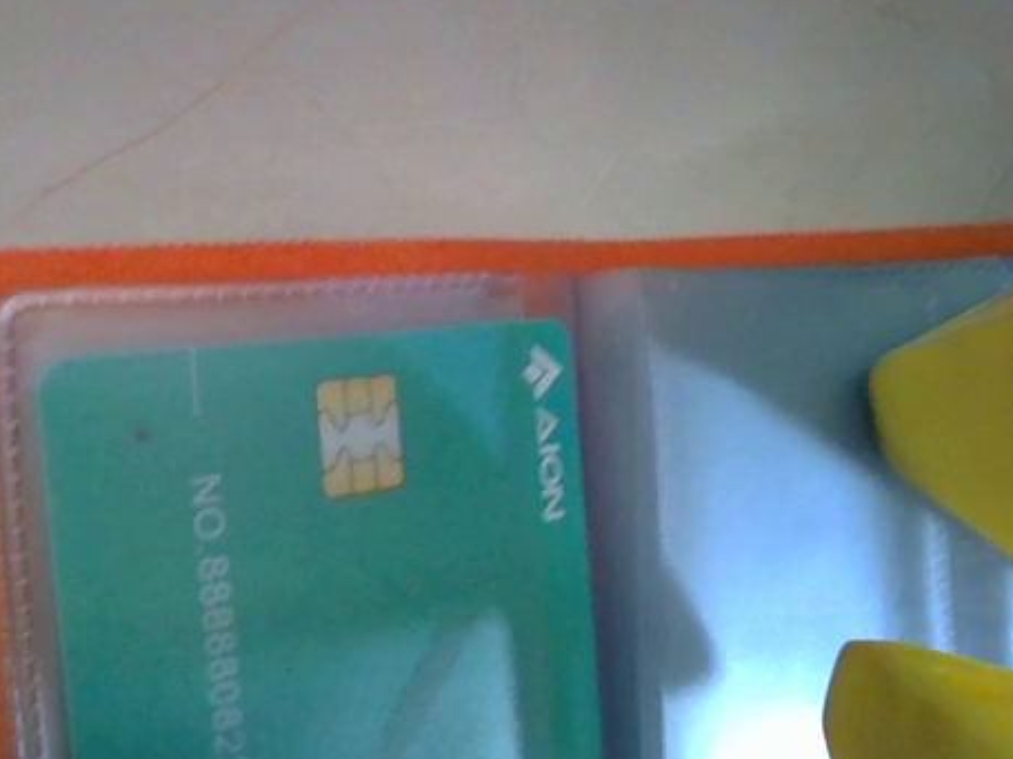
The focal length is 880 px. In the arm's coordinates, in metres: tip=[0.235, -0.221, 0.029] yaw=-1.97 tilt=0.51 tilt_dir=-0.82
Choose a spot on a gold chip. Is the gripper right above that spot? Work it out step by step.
Gold chip: pixel (358, 436)
Where the gripper would land: (422, 689)
Error right in the picture ≈ -0.009 m
Error up in the picture ≈ 0.028 m
Picture right, in the arm's axes = (cos(yaw), sin(yaw)) = (cos(-1.97), sin(-1.97)) = (-0.389, -0.921)
Picture up, in the arm's axes = (-sin(yaw), cos(yaw)) = (0.921, -0.389)
Move = error right × picture right + error up × picture up = -0.009 × (-0.389, -0.921) + 0.028 × (0.921, -0.389) = (0.029, -0.003) m
Goal = tip + move = (0.235, -0.221) + (0.029, -0.003) = (0.264, -0.224) m
Distance to move = √(0.029² + (-0.003)²) = 0.029 m
Lined up (within 0.02 m)? 0.029 ≥ 0.02, so no
